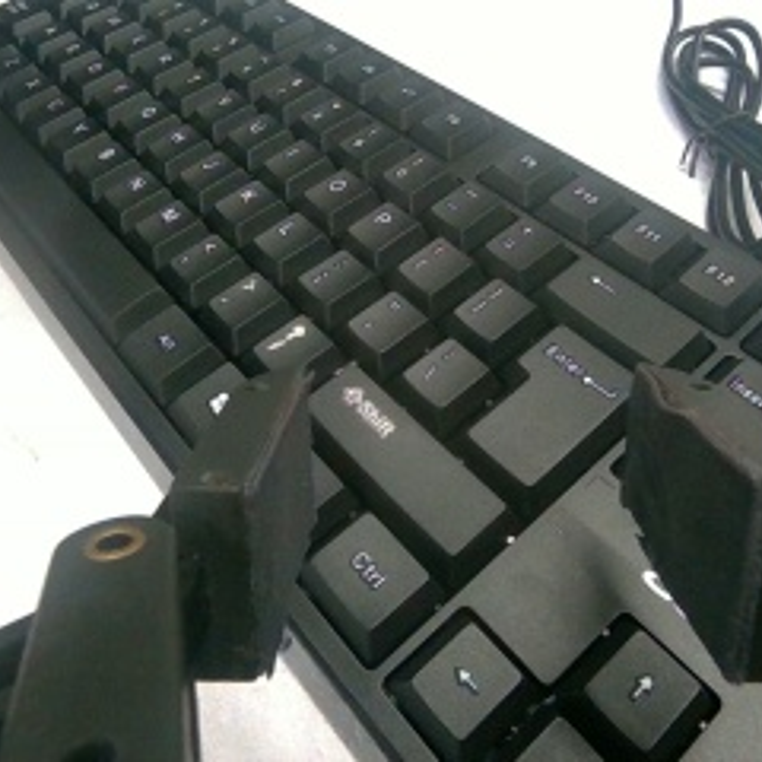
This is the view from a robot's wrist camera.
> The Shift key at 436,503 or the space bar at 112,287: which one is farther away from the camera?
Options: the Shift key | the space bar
the space bar
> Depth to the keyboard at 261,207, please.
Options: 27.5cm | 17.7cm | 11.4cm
17.7cm
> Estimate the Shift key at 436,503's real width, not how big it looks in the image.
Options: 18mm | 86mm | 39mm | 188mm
18mm
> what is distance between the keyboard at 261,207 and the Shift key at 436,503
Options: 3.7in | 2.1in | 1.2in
3.7in
